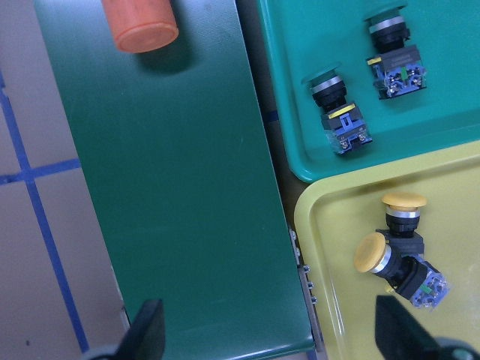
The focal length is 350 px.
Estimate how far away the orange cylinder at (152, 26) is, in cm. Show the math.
Real size ~ 4.5 cm
Edges: (109, 26), (176, 26)
Size in pixels = 176 - 109 = 67 px
Distance from the camera = focal length * real size / size in pixels = 350 * 4.5 / 67 = 23.5 cm
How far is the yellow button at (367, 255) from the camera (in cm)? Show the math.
Real size ~ 3.8 cm
Edges: (357, 270), (382, 235)
Size in pixels = sqrt((382 - 357)**2 + (270 - 235)**2) = 43 px
Distance from the camera = focal length * real size / size in pixels = 350 * 3.8 / 43 = 30.9 cm
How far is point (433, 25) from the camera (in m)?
0.32
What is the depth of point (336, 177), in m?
0.32
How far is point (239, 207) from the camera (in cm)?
28.2
